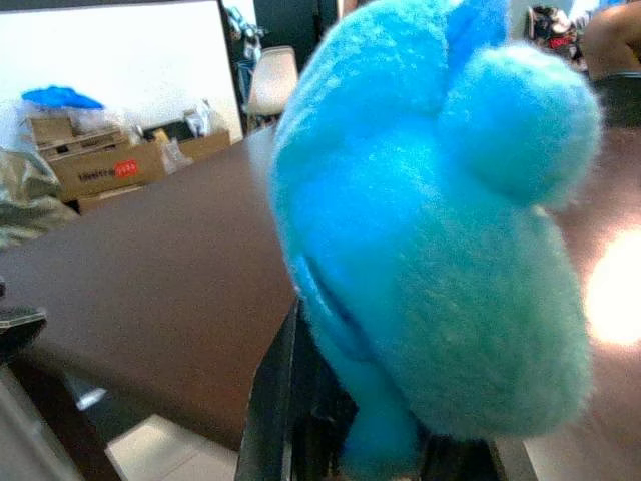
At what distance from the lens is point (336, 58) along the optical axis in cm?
7.1

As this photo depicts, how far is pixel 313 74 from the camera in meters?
0.075

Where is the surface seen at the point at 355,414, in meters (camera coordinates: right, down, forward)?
(0.006, 0.030, 0.068)

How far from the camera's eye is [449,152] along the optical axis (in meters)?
0.060

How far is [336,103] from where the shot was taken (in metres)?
0.067

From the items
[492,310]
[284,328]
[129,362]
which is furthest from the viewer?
[129,362]

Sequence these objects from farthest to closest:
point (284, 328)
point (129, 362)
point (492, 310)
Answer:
point (129, 362), point (284, 328), point (492, 310)

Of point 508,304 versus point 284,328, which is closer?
point 508,304

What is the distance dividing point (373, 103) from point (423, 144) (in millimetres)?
11

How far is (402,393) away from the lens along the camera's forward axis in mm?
62

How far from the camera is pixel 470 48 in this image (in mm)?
65

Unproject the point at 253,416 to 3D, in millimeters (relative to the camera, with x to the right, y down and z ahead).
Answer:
(-11, 29, 66)

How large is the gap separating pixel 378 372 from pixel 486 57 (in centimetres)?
5.1

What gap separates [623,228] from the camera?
0.369 metres

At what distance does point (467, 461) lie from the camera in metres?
0.063

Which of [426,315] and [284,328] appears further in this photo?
[284,328]

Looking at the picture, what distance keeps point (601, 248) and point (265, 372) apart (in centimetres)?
36.6

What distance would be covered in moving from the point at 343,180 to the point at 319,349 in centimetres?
2.7

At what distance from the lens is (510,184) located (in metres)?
0.058

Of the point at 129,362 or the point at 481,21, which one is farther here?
the point at 129,362

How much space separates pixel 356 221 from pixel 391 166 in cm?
1.0

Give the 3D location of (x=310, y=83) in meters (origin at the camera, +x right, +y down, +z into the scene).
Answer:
(-0.002, -0.028, 0.073)

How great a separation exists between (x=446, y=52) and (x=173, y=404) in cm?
24.7
